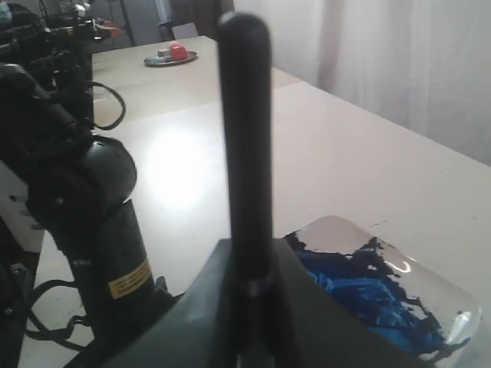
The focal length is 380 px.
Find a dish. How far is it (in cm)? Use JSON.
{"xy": [430, 296], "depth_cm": 43.2}
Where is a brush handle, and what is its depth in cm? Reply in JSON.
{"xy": [245, 138], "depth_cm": 8.1}
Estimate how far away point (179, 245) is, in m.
0.57
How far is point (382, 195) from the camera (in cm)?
64.0
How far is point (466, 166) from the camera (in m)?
0.69
